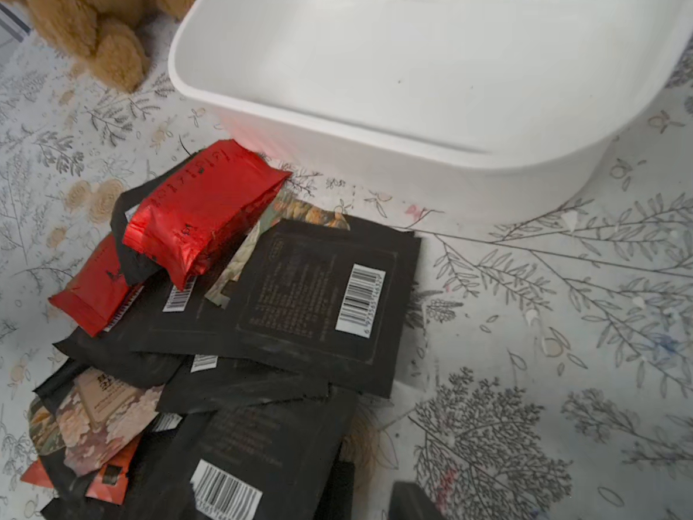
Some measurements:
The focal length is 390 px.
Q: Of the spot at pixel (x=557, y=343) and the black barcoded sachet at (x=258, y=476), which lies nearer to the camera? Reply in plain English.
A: Comparing how far the spot at pixel (x=557, y=343) and the black barcoded sachet at (x=258, y=476) are from the camera, the nearer is the black barcoded sachet at (x=258, y=476).
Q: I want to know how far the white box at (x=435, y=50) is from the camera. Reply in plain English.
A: The white box at (x=435, y=50) is at a depth of 255 mm.
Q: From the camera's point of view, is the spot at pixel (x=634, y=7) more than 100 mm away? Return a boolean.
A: True
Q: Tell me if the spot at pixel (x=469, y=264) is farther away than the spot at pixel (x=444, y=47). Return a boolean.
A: False
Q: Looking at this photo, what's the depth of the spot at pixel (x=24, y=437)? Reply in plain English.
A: The z-distance from the camera to the spot at pixel (x=24, y=437) is 234 mm.
